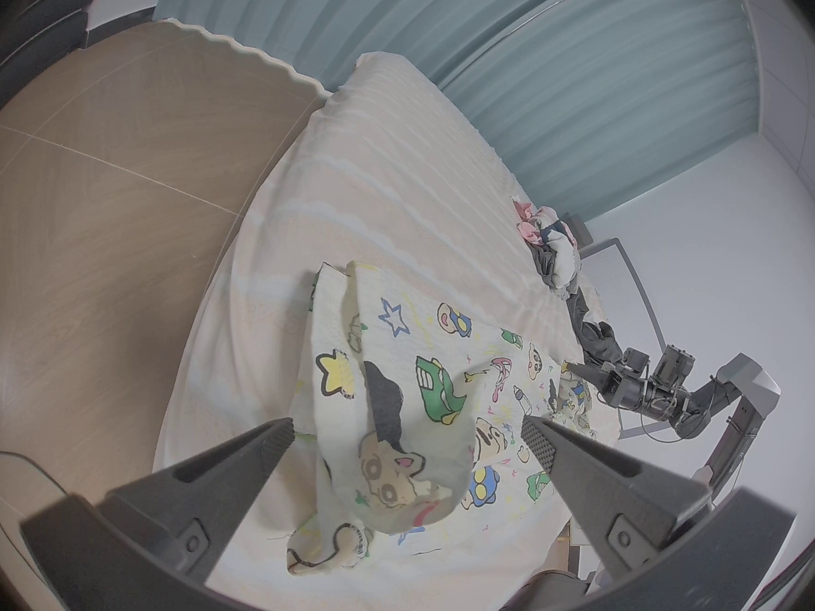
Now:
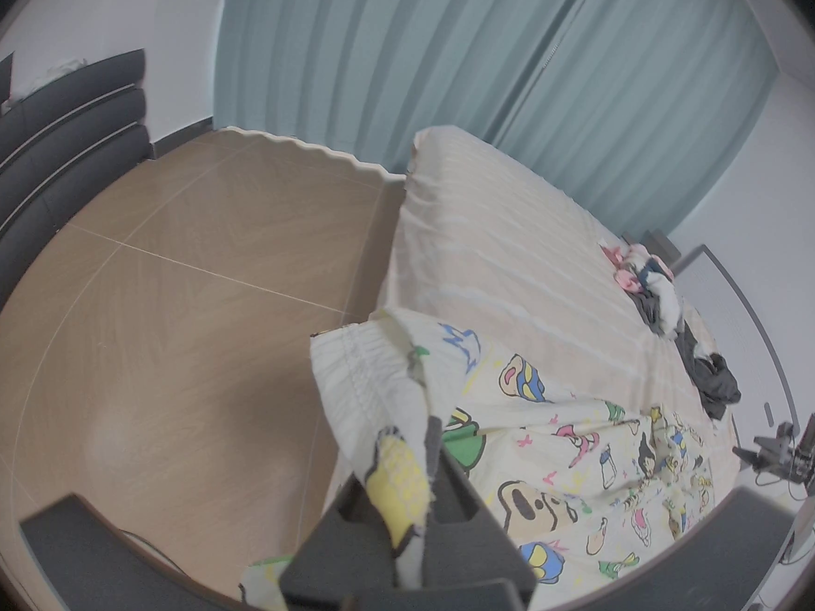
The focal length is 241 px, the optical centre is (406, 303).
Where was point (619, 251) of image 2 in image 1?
[529, 207]
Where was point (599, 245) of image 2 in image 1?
[511, 198]
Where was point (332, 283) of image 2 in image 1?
[232, 185]
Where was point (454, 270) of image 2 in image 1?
[333, 144]
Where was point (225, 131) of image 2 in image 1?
[163, 23]
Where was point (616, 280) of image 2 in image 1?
[518, 228]
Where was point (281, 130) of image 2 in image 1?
[220, 28]
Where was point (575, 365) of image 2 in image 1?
[443, 259]
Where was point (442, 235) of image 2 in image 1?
[335, 120]
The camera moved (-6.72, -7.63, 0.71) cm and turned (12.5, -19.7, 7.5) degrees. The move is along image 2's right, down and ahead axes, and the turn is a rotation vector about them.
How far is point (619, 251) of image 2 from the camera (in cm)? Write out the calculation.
Match in image 1: (529, 207)
Lens distortion: too large to triangulate
Depth: about 61.2 cm
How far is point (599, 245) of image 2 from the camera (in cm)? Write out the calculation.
Match in image 1: (511, 198)
Lens distortion: too large to triangulate
Depth: about 67.5 cm
